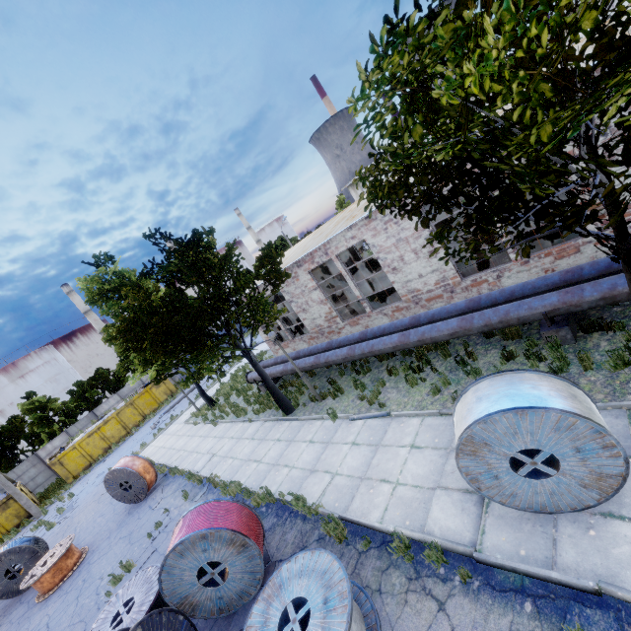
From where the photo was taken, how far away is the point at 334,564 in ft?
17.3

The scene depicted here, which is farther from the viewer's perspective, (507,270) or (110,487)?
(110,487)

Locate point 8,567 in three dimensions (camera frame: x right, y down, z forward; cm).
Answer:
(-1335, 1095, 1372)

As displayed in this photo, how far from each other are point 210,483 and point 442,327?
10413 mm

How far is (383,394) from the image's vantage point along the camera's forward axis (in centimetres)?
1040

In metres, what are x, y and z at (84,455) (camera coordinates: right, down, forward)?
(-20.98, 12.75, 28.62)

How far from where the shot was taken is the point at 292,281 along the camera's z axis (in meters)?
16.4

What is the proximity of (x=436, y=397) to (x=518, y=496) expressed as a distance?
384 centimetres

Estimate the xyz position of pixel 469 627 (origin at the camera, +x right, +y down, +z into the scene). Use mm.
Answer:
(2098, 4242, 4289)

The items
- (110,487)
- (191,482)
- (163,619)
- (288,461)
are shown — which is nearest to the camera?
(163,619)

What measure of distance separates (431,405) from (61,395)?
70249mm

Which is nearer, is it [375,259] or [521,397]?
[521,397]

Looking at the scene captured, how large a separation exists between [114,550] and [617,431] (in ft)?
53.5

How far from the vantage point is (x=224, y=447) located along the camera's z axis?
14.5 m

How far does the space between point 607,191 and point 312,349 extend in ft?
40.8

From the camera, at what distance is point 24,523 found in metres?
24.5

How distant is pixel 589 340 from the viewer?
725cm

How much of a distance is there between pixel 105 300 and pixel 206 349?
42.8 feet

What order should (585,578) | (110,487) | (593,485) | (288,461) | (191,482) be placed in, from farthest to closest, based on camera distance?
(110,487)
(191,482)
(288,461)
(593,485)
(585,578)

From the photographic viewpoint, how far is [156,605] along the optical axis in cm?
736

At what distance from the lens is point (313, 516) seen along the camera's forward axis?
769 centimetres

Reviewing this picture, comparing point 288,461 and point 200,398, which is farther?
point 200,398

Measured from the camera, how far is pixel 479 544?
199 inches
